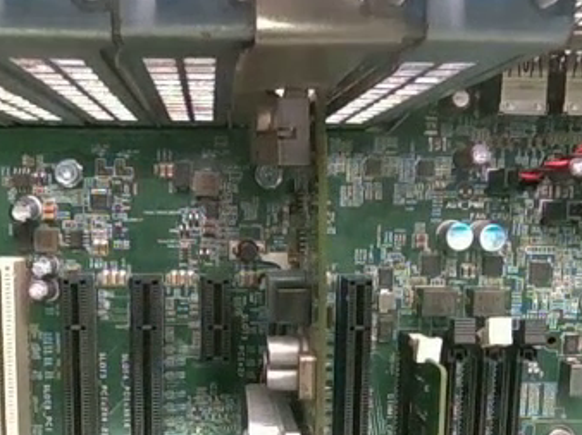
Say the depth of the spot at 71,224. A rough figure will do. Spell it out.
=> Twenty centimetres
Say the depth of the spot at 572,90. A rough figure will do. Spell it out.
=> Twenty centimetres
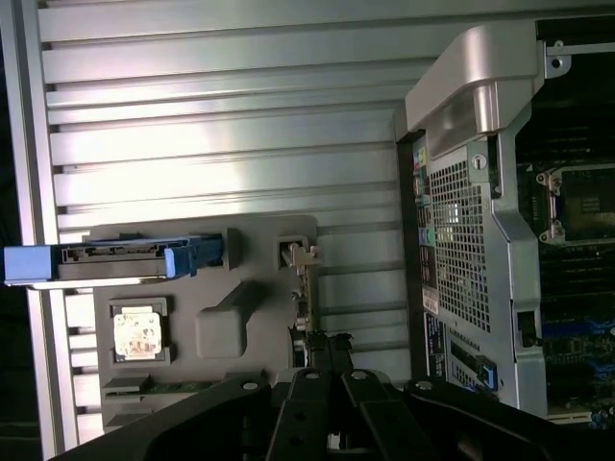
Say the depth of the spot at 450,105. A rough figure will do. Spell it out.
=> Twenty-four centimetres
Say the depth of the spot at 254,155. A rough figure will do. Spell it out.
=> Thirty-seven centimetres
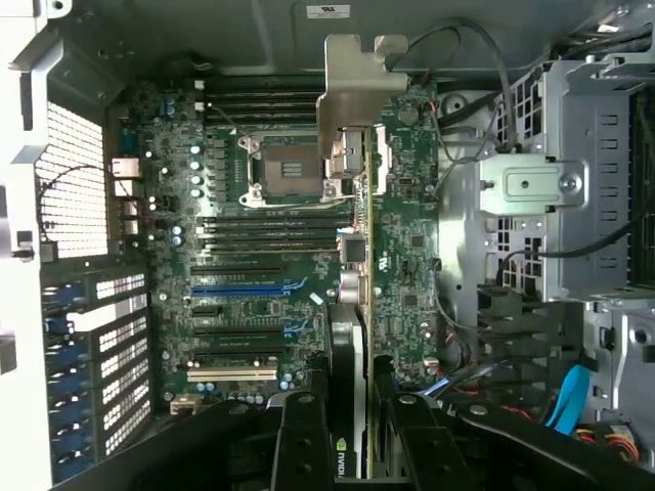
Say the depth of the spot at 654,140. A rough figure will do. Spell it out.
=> Thirty-one centimetres
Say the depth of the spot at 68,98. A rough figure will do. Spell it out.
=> Thirty centimetres
